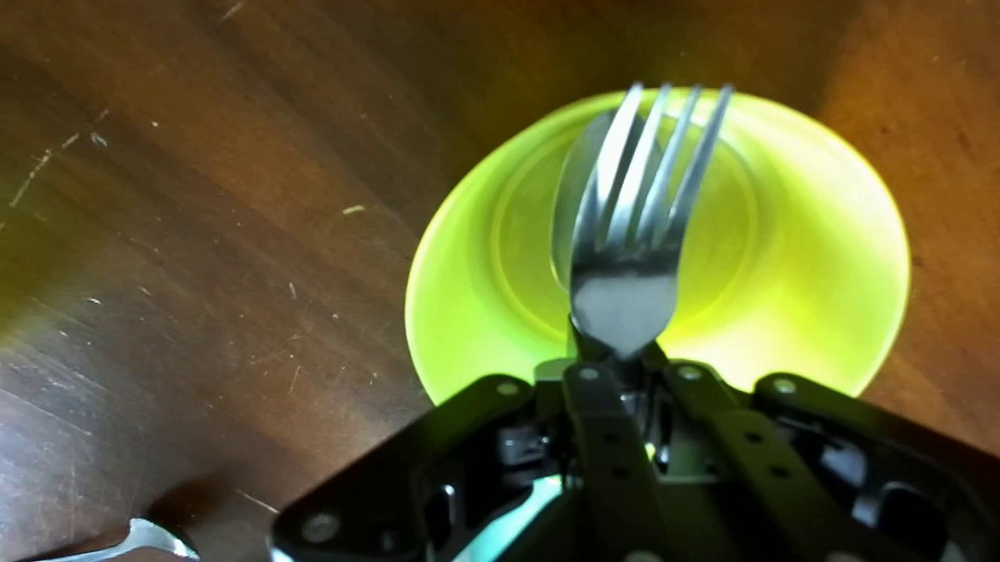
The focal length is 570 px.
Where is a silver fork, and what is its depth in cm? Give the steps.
Position in the image: (626, 235)
Opposite edges: (582, 198), (686, 225)
Size in the image = sqrt((686 - 582)^2 + (225 - 198)^2) = 107 px
Real size ≈ 2.9 cm
Depth = focal length * real size / size in the image = 570 * 2.9 / 107 = 15.4 cm
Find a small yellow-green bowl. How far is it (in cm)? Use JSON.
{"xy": [797, 254], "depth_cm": 16.8}
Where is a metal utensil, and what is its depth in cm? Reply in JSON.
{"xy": [147, 535], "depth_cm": 27.0}
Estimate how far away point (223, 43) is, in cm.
15.5
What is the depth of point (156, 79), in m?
0.161
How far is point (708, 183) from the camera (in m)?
0.169
